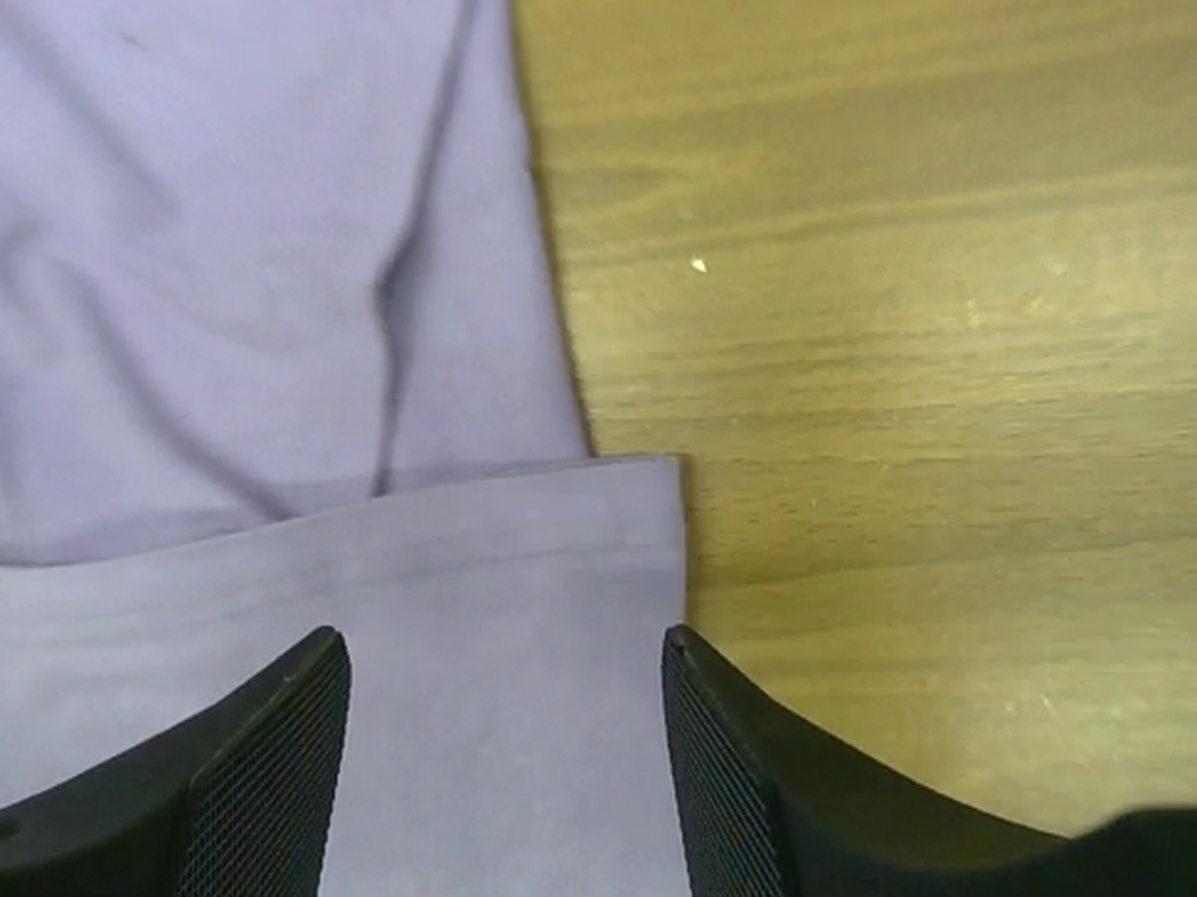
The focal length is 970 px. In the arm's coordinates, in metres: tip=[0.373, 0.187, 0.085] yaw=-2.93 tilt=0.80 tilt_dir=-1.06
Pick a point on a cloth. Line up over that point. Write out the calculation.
Cloth: at (146, 247)
Spot straight below the gripper: (609, 570)
Offset right in the image ~ -0.120 m
Offset up in the image ~ 0.079 m
Image right, in the arm's axes = (cos(yaw), sin(yaw)) = (cos(-2.93), sin(-2.93)) = (-0.978, -0.210)
Image up, in the arm's axes = (-sin(yaw), cos(yaw)) = (0.210, -0.978)
Move = offset right * image right + offset up * image up = -0.120 * (-0.978, -0.210) + 0.079 * (0.210, -0.978) = (0.134, -0.052) m
Goal = tip + move = (0.373, 0.187) + (0.134, -0.052) = (0.507, 0.135) m
Length of the move = sqrt(0.134**2 + (-0.052)**2) = 0.144 m
Already lined up (within 0.02 m)? 0.144 >= 0.02, so no
